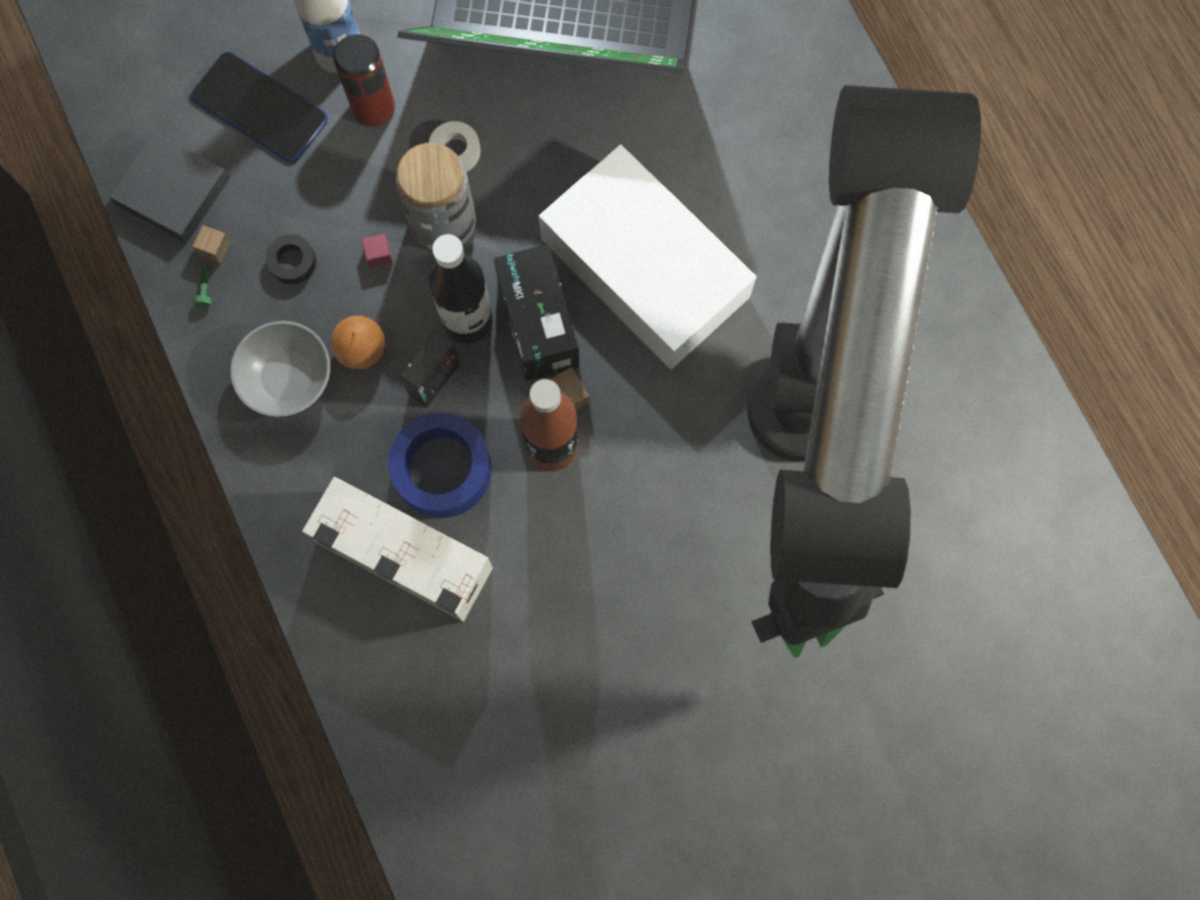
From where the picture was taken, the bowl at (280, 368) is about 163 centimetres away.
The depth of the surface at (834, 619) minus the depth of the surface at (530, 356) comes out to -31 centimetres.
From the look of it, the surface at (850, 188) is 108 centimetres from the camera.
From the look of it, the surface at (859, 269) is 109 centimetres from the camera.
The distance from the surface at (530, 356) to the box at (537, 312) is 5 centimetres.
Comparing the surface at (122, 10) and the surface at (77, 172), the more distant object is the surface at (77, 172).
